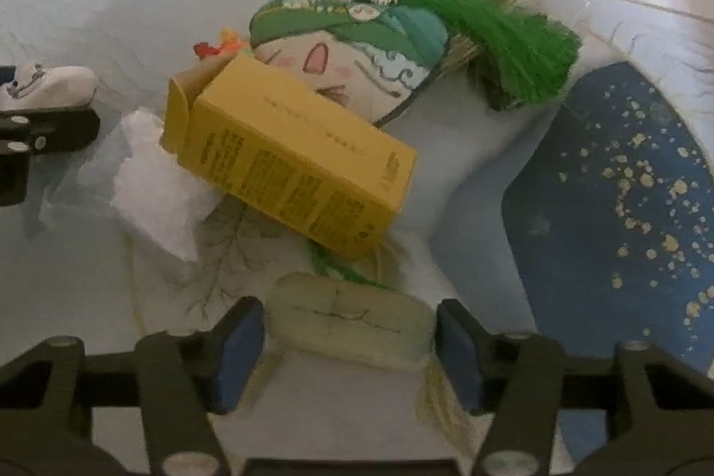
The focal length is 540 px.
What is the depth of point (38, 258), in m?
0.195
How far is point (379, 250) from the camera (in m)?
0.193
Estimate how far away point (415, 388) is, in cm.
16.5
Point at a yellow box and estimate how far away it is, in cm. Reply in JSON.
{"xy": [245, 126], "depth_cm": 15.7}
